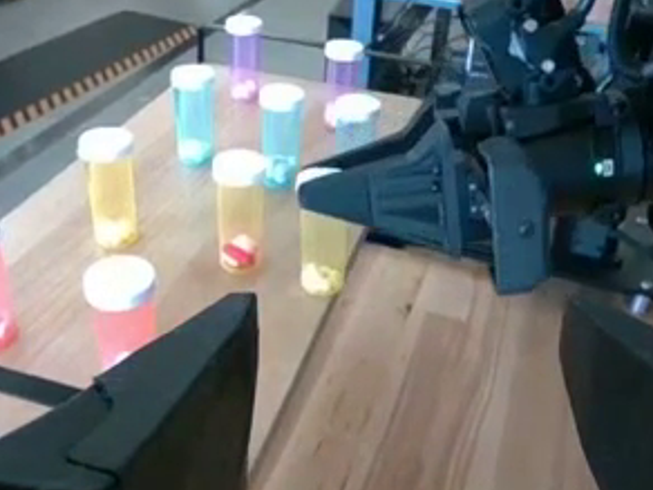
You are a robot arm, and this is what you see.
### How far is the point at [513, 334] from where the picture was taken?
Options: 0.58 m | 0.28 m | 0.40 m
0.58 m

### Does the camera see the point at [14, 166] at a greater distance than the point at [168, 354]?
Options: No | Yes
Yes

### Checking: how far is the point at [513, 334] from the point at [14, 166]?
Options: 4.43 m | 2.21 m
2.21 m

